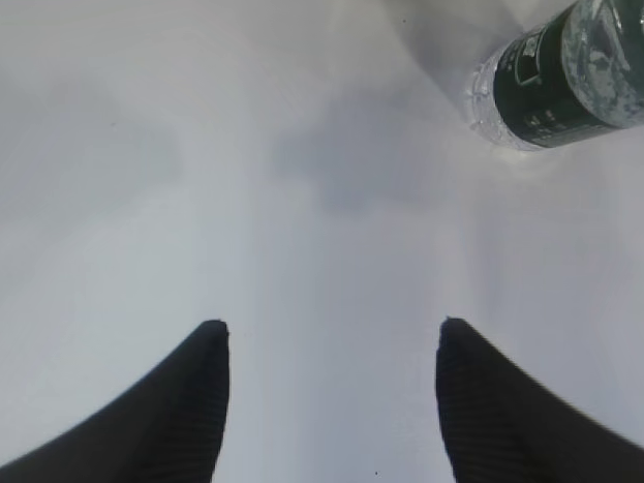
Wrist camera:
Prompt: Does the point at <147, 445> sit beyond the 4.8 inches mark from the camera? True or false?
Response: False.

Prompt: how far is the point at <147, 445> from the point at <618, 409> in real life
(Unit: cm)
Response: About 29.7 centimetres.

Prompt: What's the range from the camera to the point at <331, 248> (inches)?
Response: About 10.1 inches.

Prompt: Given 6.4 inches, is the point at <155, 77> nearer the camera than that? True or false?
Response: False.

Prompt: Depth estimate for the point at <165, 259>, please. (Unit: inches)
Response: About 9.5 inches.

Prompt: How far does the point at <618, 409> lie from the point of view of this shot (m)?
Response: About 0.290 metres.

